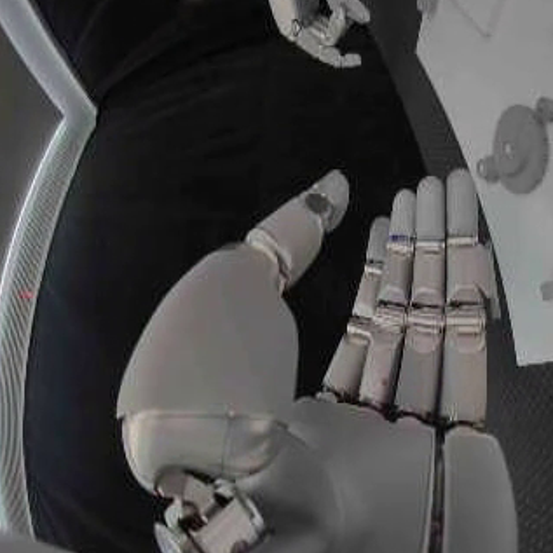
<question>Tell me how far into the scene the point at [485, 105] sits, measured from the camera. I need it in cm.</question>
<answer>15.9 centimeters.</answer>
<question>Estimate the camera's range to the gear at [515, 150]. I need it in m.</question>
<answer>0.120 meters.</answer>
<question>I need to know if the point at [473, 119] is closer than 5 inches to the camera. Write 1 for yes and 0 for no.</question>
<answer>0</answer>
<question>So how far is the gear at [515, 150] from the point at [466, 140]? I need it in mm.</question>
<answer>114 millimeters.</answer>
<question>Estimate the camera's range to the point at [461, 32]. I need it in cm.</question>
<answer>15.8 centimeters.</answer>
